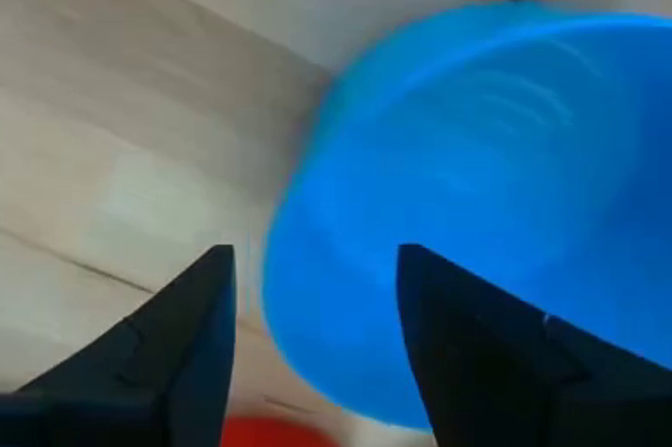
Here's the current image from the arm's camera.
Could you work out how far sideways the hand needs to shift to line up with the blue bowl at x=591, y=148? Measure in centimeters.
right by 7.5 cm
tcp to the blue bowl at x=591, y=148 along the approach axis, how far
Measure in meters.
about 0.052 m
